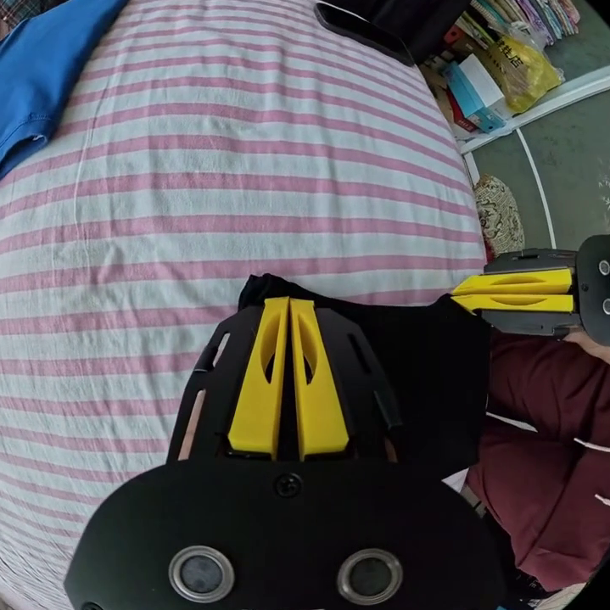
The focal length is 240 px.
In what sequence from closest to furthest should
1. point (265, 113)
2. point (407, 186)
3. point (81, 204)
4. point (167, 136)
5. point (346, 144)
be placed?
point (81, 204) → point (167, 136) → point (265, 113) → point (346, 144) → point (407, 186)

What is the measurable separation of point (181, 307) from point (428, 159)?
0.325 metres

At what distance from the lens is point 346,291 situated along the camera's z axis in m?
0.215

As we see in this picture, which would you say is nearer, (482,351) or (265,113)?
(265,113)

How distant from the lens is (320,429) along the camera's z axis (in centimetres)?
6.6

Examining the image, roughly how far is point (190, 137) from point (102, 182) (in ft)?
0.271

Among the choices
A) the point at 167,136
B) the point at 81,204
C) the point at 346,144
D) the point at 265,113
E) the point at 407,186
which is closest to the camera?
the point at 81,204

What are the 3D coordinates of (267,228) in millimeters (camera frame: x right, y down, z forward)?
(-29, -61, 185)

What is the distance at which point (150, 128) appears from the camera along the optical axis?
0.141 meters

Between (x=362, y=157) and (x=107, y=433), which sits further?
(x=362, y=157)

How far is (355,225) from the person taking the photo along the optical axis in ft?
0.703

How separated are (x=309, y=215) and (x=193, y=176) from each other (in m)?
0.102

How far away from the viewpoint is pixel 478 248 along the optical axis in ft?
0.950

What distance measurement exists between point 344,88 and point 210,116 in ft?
0.541

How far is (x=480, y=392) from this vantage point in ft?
0.840

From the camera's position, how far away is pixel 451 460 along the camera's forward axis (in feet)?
0.815

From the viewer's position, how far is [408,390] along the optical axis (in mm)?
215

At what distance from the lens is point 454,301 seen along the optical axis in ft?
0.809

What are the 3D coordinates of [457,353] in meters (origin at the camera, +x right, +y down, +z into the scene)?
(0.171, 0.054, 0.236)

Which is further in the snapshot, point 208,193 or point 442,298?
point 442,298

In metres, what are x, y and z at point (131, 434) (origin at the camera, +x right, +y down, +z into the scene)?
(-0.141, 0.110, 0.147)

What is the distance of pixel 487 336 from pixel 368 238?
202 mm

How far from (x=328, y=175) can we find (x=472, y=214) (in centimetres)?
23.8
